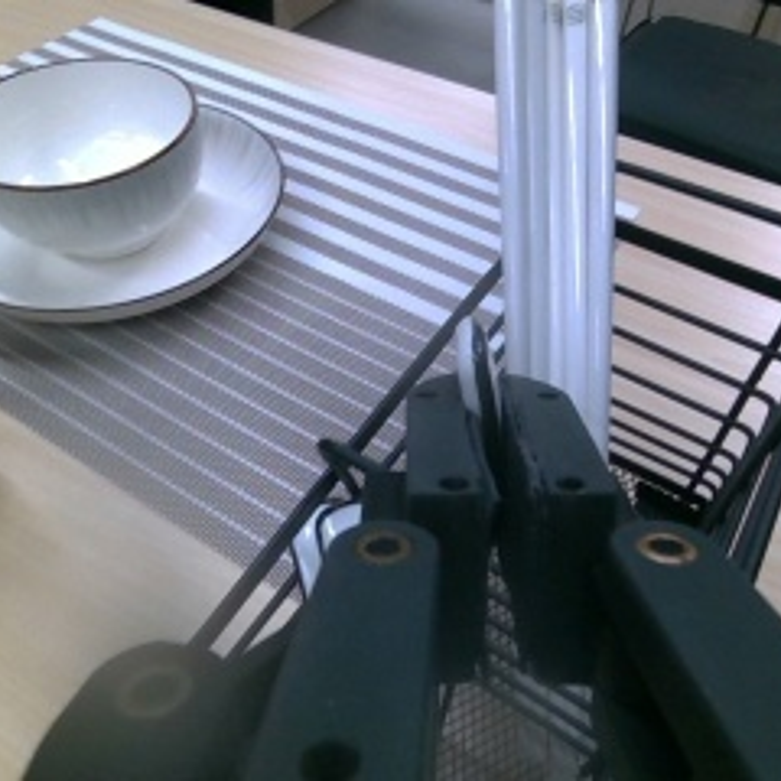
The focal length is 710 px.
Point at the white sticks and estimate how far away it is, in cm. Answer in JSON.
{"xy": [558, 196], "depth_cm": 18.4}
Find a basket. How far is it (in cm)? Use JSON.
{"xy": [737, 307], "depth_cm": 37.1}
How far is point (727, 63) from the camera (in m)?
1.016
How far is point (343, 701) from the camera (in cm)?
5.1
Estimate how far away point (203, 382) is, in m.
0.328
